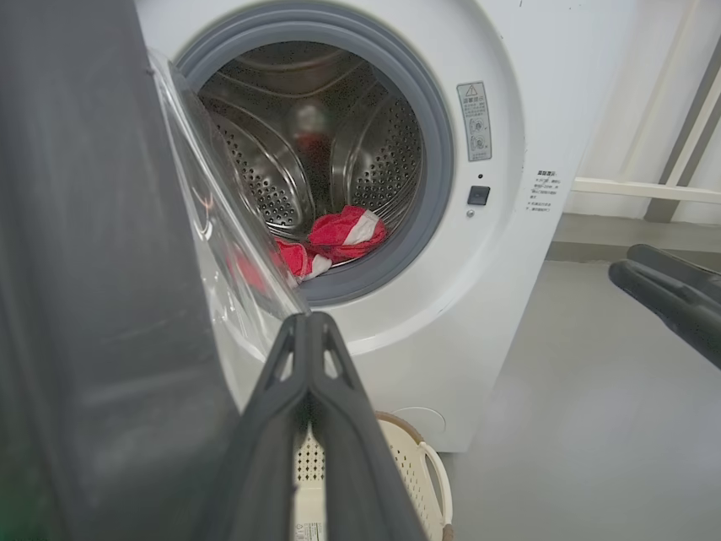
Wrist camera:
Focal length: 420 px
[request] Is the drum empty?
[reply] No, there is red and white fabric inside it.
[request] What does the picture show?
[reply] A dark gripper points toward an open front-loading washer holding red and white fabric, with a light-coloured laundry basket on the floor below.
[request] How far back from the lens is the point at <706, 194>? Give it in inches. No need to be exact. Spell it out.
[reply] fifty-four inches
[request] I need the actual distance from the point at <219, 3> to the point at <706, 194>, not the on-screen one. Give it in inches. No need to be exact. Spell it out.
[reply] sixty-three inches
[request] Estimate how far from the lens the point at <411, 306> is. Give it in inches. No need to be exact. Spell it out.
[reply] twenty-one inches
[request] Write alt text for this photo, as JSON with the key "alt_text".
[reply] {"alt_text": "A gripper in front of an open white front-loading washing machine with red and white fabric in its metal drum and a cream basket below."}
